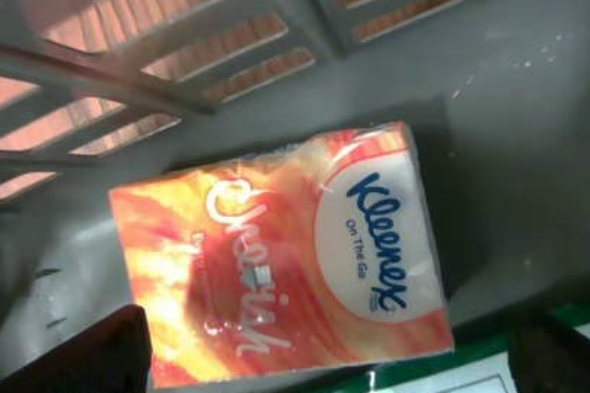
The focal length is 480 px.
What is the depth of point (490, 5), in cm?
11.7
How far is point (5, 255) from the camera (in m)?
0.142
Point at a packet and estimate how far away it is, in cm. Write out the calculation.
Location: (276, 239)
Opposite edges: (134, 294), (430, 233)
Apparent size = √((430 - 134)² + (294 - 233)²) = 302 px
Real size ≈ 7.0 cm
Distance from the camera = focal length × real size / apparent size = 480 × 7.0 / 302 = 11.1 cm
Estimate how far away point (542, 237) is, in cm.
12.6
